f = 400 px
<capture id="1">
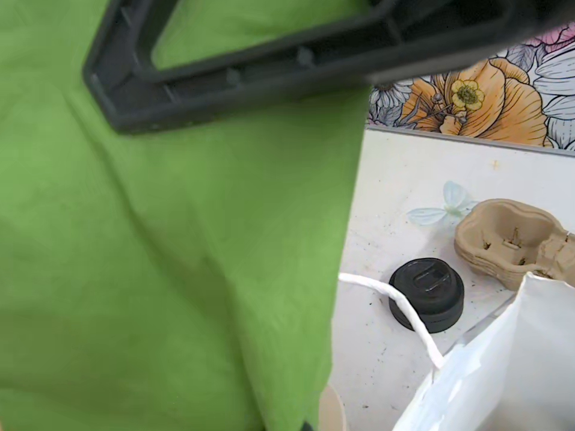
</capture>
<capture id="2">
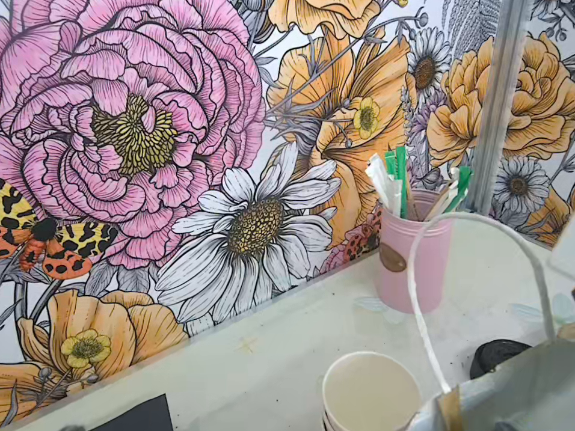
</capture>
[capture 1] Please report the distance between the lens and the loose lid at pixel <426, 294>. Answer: Around 48.3 cm.
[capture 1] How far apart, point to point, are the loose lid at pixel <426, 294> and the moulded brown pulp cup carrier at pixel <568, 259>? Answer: That's roughly 15.6 cm.
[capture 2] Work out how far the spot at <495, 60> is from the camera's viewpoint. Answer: Close to 81.8 cm.
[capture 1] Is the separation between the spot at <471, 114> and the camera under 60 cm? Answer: no
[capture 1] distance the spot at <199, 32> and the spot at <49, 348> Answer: About 7.8 cm apart.
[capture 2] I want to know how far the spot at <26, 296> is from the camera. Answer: Depth: 49.3 cm.
